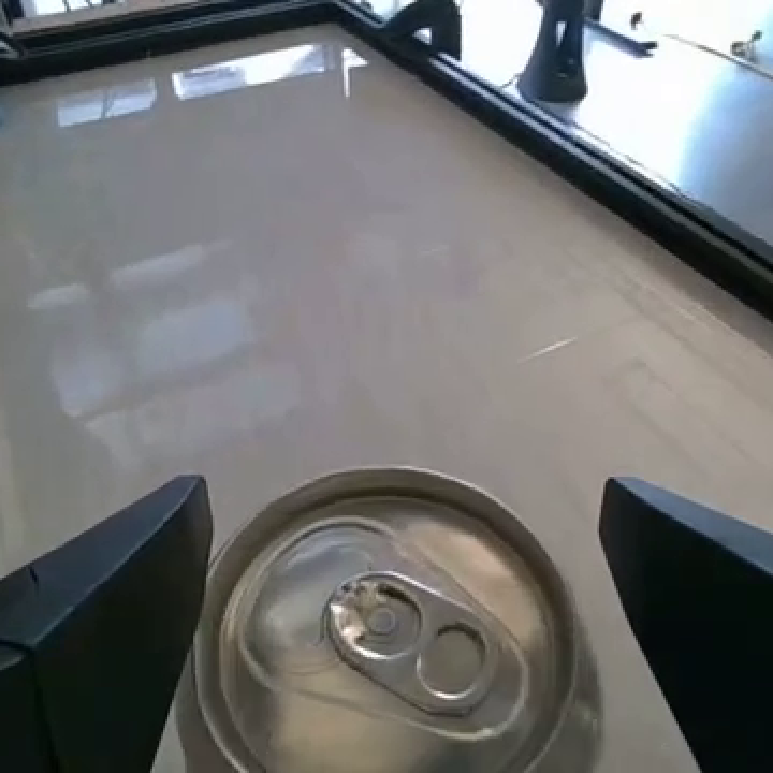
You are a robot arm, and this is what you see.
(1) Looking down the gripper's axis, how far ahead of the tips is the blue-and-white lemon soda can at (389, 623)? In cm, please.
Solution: The blue-and-white lemon soda can at (389, 623): 8.6 centimetres.
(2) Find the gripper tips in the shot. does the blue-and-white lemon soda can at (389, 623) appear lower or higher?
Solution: The blue-and-white lemon soda can at (389, 623) is lower in the shot.
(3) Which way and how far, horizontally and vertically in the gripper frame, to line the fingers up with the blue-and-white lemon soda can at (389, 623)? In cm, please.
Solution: You'd move 0.3 centimetres to the right and 9.1 centimetres down.
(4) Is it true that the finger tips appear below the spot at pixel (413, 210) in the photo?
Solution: Yes.
